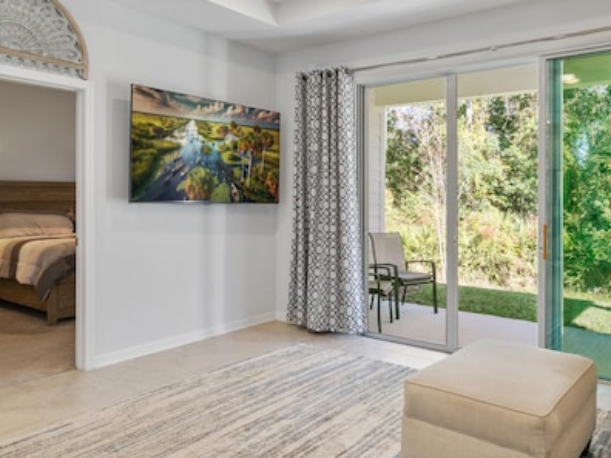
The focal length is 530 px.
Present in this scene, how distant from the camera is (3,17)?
136 inches

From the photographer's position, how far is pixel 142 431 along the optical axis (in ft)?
9.70

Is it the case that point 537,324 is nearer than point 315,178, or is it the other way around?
point 537,324

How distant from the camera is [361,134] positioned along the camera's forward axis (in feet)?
15.9

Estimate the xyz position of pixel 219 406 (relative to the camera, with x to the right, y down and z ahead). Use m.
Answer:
(-0.50, 1.04, 3.26)

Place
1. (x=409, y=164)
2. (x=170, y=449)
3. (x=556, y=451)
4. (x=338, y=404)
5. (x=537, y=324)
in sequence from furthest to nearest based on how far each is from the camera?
(x=409, y=164)
(x=537, y=324)
(x=338, y=404)
(x=170, y=449)
(x=556, y=451)

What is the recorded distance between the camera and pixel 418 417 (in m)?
2.27

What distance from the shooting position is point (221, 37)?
15.5 ft

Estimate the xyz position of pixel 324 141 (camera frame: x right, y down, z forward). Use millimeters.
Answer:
(181, -795, 4787)

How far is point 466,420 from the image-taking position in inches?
82.9

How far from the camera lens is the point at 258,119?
492 cm

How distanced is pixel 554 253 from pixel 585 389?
159 cm

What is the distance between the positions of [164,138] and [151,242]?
83cm

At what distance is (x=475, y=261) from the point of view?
13.9 feet

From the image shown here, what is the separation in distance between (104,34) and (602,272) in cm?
390

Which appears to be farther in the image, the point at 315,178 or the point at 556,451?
the point at 315,178

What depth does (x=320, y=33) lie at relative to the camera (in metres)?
4.51

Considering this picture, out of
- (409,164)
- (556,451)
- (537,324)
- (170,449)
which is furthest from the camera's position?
(409,164)

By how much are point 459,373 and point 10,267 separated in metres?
4.91

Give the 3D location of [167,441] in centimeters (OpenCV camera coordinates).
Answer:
(-69, 107, 283)

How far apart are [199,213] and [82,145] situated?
3.71ft

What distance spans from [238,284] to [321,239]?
0.90 m

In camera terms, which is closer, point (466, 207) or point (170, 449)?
point (170, 449)
